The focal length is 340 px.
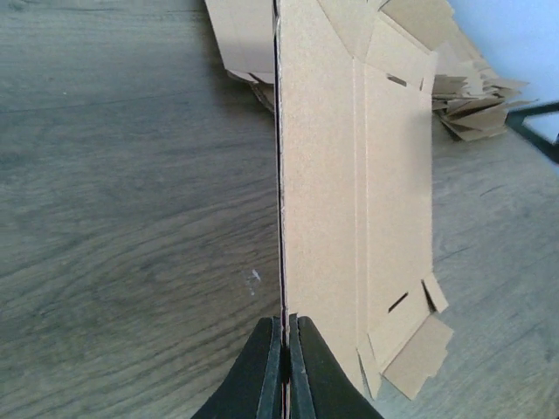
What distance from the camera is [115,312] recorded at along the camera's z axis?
25.4cm

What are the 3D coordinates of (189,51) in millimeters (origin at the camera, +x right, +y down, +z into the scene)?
(-114, -196, 411)

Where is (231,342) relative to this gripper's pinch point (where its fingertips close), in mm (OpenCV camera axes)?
(-42, 70, 180)

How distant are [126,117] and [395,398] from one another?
0.367 meters

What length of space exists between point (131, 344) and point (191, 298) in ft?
0.179

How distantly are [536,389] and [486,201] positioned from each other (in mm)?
245

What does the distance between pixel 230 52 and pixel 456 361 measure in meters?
0.417

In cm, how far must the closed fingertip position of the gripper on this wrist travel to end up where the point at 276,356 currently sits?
2.1

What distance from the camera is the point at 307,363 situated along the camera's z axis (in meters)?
0.066

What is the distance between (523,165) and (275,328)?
658mm

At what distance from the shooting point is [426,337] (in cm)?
30.7

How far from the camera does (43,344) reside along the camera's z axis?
229 millimetres

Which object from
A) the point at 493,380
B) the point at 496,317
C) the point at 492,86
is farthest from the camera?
the point at 492,86

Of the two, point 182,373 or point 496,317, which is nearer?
point 182,373

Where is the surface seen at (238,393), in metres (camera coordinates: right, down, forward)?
(-0.008, 0.030, 0.057)

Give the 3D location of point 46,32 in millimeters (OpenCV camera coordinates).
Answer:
(-243, -185, 348)

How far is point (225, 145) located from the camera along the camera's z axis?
0.365 m

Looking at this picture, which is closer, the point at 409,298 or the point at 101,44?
the point at 409,298

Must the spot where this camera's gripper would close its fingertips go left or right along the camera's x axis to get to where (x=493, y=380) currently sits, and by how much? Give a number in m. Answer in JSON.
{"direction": "right", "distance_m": 0.219}

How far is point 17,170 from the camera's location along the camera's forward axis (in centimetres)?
27.5

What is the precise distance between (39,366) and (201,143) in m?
0.230

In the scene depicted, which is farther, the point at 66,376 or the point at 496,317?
the point at 496,317

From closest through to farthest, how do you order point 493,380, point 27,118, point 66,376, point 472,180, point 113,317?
point 66,376, point 113,317, point 27,118, point 493,380, point 472,180

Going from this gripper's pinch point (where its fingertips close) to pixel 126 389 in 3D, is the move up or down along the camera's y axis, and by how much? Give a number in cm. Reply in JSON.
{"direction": "down", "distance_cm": 8.8}

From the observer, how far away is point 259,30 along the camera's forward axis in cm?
43.4

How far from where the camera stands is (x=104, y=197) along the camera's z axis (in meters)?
0.291

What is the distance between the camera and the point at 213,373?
0.260 metres
